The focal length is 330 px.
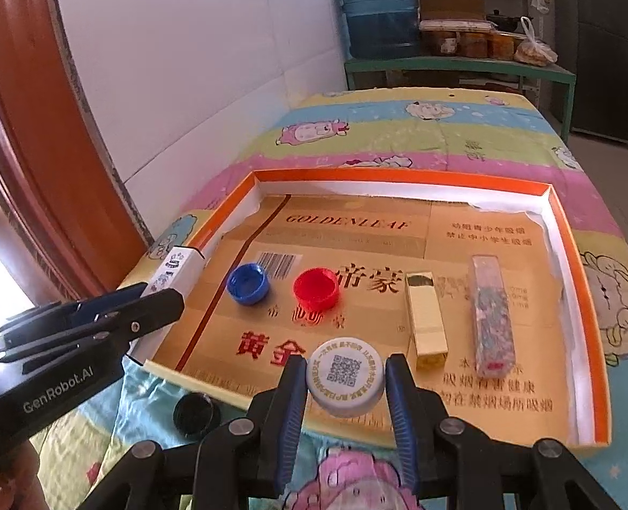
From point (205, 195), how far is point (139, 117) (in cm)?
13.5

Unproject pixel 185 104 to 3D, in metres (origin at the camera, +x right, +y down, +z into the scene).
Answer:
(-0.174, -0.201, 0.382)

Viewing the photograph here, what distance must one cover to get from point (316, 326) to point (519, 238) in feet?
0.578

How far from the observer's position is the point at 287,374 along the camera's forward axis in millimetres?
105

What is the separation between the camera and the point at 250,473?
6.4 centimetres

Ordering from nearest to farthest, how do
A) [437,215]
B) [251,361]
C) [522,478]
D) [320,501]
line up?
[522,478], [320,501], [251,361], [437,215]

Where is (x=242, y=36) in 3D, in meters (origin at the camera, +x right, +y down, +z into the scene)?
(-0.133, -0.377, 0.467)

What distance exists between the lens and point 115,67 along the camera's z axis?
0.267 m

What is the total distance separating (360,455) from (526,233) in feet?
0.699

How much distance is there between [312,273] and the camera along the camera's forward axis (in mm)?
227

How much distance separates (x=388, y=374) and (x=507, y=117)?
51.8 cm

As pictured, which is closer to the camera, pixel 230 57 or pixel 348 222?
pixel 348 222

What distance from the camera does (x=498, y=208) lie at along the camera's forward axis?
0.260 m

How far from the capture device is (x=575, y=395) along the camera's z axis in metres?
0.129

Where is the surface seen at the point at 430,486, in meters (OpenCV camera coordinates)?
(0.025, 0.053, 0.058)

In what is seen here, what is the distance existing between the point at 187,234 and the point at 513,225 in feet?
1.047

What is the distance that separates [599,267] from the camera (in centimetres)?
19.0

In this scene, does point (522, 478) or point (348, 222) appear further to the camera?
point (348, 222)

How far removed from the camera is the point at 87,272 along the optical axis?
288 mm

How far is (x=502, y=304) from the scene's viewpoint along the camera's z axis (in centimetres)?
16.7

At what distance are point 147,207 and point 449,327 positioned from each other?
1.109ft

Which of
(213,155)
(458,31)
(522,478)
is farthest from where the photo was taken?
(458,31)

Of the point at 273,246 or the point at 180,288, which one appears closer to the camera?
the point at 180,288
